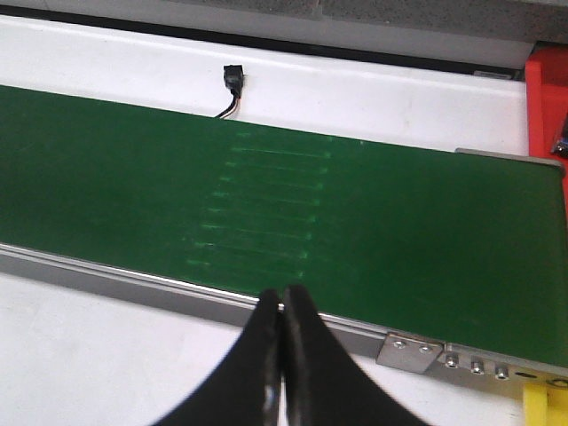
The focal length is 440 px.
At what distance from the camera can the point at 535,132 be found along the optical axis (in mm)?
396

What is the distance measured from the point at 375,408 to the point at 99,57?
0.569m

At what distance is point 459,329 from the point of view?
0.870 feet

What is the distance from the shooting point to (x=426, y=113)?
1.491 ft

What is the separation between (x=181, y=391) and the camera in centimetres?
32.3

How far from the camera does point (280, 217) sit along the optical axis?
0.316 meters

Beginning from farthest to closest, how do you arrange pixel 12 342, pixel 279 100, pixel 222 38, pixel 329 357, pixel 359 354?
1. pixel 222 38
2. pixel 279 100
3. pixel 12 342
4. pixel 359 354
5. pixel 329 357

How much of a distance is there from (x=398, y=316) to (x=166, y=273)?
0.506 ft

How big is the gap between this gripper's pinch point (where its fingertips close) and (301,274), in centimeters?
17.5

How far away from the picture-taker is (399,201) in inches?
12.46

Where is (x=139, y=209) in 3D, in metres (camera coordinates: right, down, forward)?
(-0.106, 0.005, 0.327)

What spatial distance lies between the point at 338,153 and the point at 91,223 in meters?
0.193

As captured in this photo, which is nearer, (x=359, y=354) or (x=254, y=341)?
(x=254, y=341)

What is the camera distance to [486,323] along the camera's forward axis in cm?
26.6

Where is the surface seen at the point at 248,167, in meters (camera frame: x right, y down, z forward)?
(-0.025, -0.028, 0.342)

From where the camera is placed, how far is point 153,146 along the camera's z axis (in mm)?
359

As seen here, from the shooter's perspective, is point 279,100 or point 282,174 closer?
point 282,174

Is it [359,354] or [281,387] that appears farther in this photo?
[359,354]

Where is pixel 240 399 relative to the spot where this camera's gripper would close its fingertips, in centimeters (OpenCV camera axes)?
(-0.9, -0.2, -5.0)

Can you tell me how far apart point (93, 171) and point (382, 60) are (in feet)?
1.098

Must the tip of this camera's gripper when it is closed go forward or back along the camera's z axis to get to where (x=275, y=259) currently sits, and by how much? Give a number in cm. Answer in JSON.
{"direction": "forward", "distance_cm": 18.1}

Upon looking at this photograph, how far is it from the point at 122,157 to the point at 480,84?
1.220 feet

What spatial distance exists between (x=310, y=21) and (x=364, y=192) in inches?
9.92

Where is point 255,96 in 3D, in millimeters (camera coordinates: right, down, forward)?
(-29, -118, 484)

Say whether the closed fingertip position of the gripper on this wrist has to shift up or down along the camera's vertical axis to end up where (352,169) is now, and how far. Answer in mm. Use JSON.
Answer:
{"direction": "up", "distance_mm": 57}

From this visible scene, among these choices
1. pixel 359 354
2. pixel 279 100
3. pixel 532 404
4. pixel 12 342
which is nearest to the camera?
pixel 532 404

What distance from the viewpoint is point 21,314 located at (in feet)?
1.190
